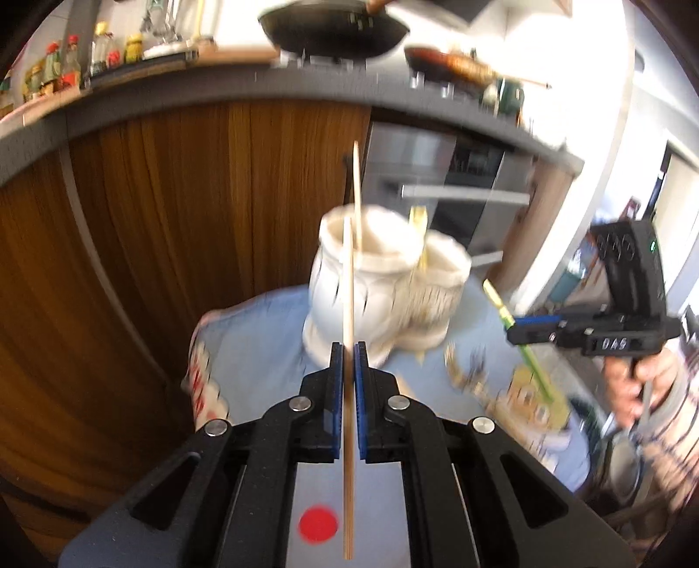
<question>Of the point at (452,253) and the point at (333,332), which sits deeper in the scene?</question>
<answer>the point at (452,253)</answer>
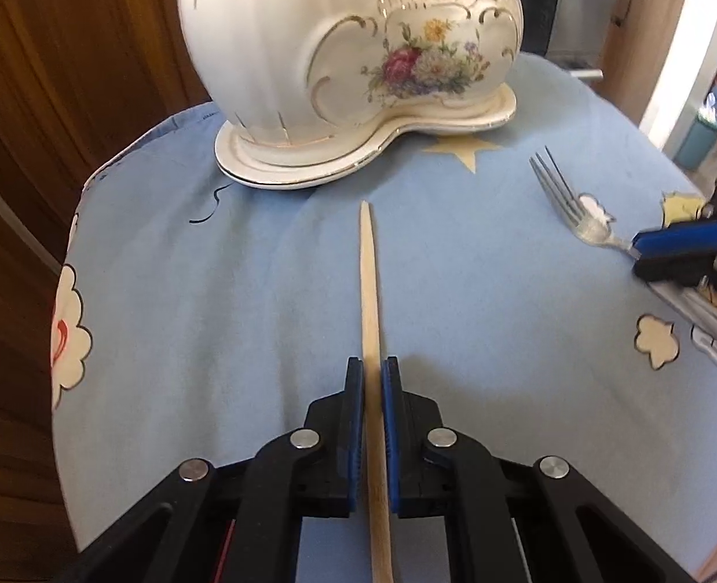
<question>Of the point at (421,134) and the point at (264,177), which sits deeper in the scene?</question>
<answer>the point at (421,134)</answer>
